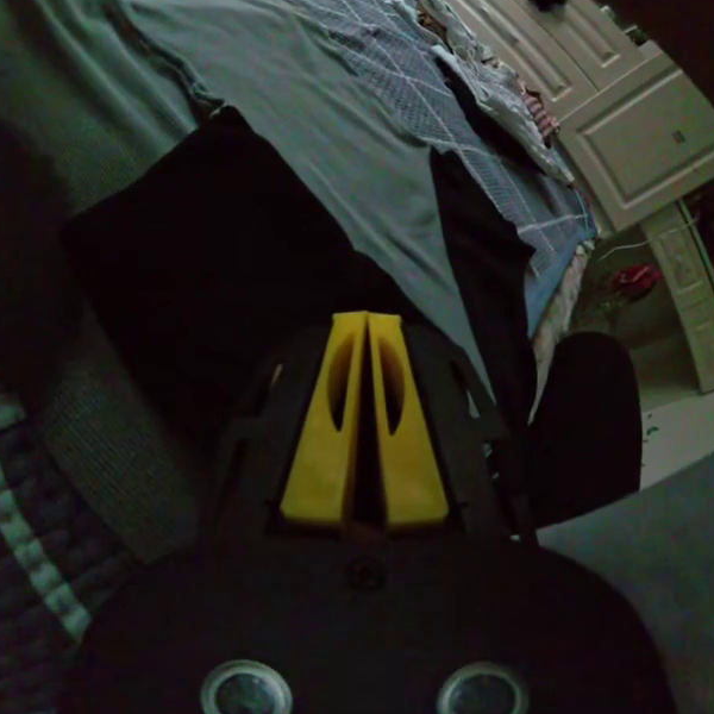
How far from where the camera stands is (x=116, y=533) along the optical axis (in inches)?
3.83

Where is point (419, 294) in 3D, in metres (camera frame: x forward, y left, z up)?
(0.261, -0.050, 0.050)

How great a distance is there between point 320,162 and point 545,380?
40.2 centimetres

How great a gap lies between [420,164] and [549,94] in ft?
4.335

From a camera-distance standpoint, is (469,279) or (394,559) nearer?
(394,559)

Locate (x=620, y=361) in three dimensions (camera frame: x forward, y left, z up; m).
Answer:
(0.406, -0.393, -0.018)

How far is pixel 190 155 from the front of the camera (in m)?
0.145

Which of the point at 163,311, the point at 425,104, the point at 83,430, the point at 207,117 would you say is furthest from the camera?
the point at 425,104

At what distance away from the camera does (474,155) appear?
1.723 feet

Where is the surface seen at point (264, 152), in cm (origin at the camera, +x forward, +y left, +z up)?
(17.2, 5.7, 12.0)

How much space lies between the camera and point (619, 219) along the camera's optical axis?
3.503ft

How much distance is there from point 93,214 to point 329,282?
0.431ft

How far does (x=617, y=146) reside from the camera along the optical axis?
3.038 feet

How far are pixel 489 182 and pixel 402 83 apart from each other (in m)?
0.240

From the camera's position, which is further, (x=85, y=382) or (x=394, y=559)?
(x=85, y=382)

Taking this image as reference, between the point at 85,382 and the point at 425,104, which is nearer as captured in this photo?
the point at 85,382

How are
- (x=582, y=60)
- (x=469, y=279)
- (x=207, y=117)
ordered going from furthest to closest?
(x=582, y=60), (x=469, y=279), (x=207, y=117)

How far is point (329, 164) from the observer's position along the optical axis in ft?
0.806

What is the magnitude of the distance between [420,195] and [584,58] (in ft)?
4.723

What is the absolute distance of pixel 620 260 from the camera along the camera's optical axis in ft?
3.802

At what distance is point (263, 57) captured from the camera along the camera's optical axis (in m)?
0.233

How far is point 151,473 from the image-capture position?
113 mm

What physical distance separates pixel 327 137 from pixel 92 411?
27.8 cm
